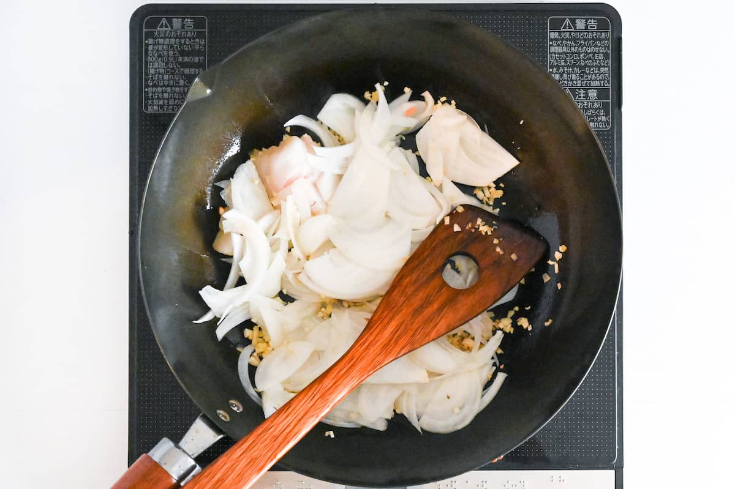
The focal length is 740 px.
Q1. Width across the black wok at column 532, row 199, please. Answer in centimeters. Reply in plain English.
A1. The black wok at column 532, row 199 measures 27.9 cm across.

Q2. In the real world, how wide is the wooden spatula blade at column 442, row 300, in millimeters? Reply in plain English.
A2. Edge to edge, the wooden spatula blade at column 442, row 300 spans 53 mm.

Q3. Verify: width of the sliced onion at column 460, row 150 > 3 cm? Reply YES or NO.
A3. YES

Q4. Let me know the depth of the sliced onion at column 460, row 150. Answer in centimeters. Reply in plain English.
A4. The camera sees the sliced onion at column 460, row 150 at a depth of 44.4 cm.

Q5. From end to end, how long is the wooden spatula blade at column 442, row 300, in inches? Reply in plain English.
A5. A ruler laid along the wooden spatula blade at column 442, row 300 would read about 4.4 in.

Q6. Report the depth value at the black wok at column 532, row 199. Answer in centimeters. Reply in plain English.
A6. The camera is separated from the black wok at column 532, row 199 by 44.9 cm.

